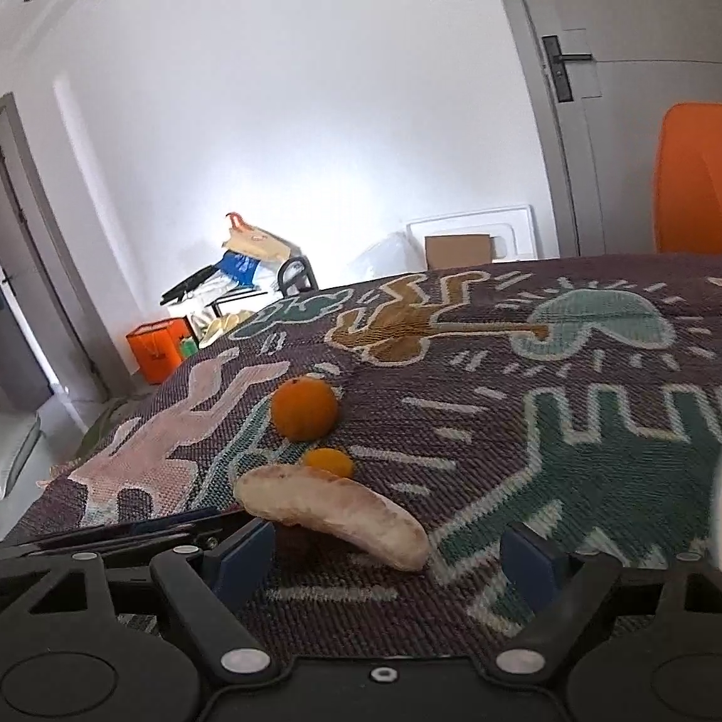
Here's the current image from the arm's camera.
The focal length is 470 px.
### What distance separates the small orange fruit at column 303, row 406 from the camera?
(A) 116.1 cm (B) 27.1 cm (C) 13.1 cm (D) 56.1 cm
(B)

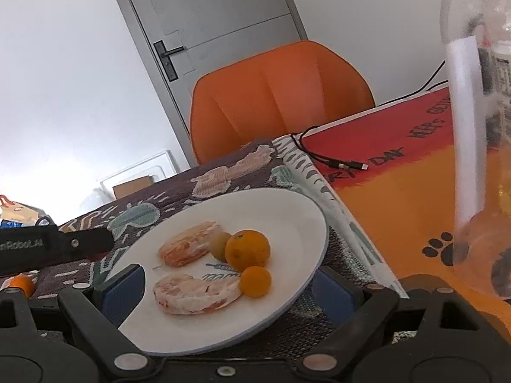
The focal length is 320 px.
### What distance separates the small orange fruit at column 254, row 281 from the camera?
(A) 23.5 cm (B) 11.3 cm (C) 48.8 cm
(A)

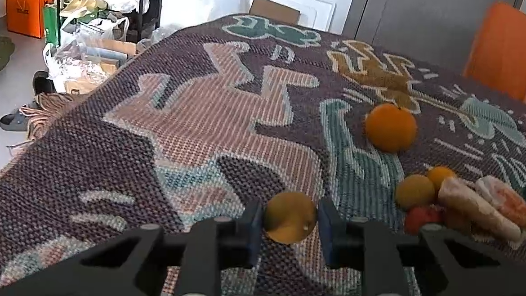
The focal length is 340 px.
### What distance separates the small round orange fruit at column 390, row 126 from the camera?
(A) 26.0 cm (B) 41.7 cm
(A)

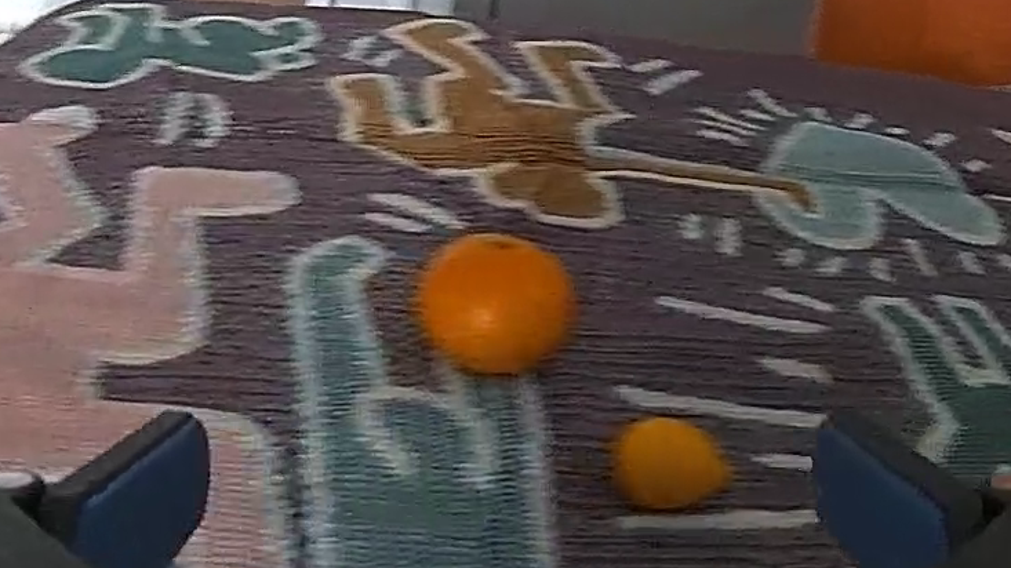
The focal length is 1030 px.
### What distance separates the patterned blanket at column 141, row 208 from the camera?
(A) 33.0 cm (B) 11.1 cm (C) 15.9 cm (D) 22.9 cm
(A)

